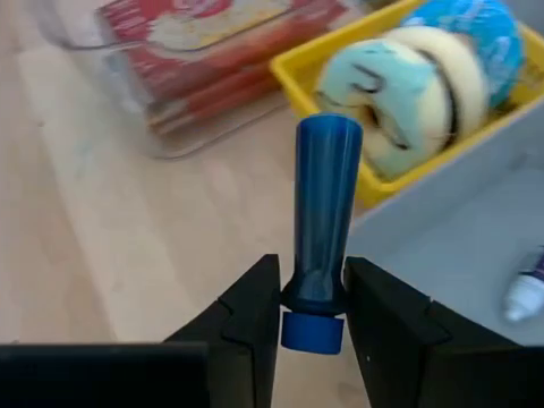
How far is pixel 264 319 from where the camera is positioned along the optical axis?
0.070 metres

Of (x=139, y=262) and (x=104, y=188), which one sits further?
(x=104, y=188)

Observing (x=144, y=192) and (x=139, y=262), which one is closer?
(x=139, y=262)

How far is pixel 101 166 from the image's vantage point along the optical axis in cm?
26.8

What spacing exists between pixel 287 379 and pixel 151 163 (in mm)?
171

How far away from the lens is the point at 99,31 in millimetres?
274

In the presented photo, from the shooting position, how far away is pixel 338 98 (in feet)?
0.691

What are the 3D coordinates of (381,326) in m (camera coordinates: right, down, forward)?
(0.023, 0.026, 0.076)

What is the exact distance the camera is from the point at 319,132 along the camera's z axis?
101 mm

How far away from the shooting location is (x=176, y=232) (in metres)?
0.240

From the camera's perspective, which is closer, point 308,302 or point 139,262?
point 308,302

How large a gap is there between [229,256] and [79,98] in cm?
19.1

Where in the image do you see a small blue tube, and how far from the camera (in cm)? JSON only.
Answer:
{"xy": [324, 194], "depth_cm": 9.8}

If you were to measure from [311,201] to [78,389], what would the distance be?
7.1 cm

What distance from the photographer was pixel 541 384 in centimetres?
3.6

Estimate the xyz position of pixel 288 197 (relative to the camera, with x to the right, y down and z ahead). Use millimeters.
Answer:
(11, -4, 248)

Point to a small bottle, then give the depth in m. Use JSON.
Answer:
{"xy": [538, 282], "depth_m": 0.196}

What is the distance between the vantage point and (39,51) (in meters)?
0.329

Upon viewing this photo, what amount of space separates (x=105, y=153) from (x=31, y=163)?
0.056 m
